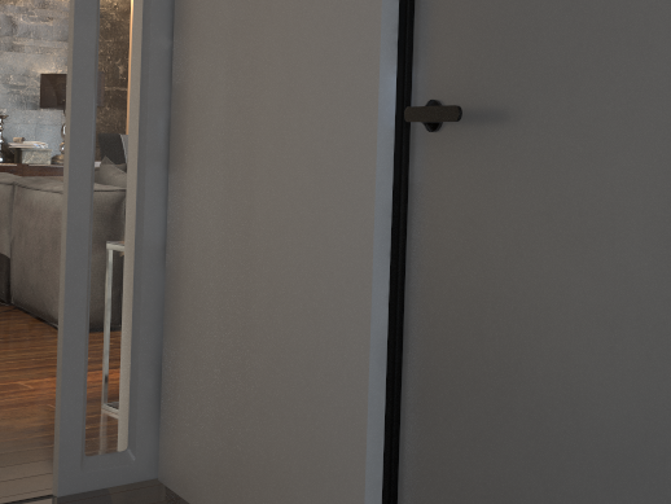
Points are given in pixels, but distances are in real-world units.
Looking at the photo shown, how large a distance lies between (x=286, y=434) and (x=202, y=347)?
49 cm

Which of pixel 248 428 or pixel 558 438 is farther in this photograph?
pixel 248 428

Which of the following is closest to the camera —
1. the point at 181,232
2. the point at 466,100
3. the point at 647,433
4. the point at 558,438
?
the point at 647,433

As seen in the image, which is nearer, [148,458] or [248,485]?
[248,485]

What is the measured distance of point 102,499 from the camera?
9.74 feet

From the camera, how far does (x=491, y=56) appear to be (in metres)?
1.90

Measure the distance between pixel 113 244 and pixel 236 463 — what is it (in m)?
0.70

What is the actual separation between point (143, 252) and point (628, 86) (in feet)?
5.72

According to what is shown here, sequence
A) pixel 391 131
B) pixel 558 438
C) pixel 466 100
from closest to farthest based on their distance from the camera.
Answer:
1. pixel 558 438
2. pixel 466 100
3. pixel 391 131

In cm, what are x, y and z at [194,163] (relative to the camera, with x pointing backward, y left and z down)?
(-291, 36, -23)

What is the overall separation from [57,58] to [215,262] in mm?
10045

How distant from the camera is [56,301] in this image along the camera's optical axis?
549 cm

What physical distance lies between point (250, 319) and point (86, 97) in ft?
2.50

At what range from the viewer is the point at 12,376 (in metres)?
4.48

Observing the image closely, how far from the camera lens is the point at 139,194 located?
3.06m

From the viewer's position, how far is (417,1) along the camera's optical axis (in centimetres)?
209

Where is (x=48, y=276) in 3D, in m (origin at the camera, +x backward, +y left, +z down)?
(-5.55, 1.36, 0.11)

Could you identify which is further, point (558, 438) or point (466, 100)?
point (466, 100)

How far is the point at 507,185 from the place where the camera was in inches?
73.6

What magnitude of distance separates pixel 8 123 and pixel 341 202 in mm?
10385

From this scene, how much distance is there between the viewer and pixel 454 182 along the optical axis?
200 cm

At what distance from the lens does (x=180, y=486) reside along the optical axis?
300 cm

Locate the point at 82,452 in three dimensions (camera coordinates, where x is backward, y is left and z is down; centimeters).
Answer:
(-302, 65, 51)
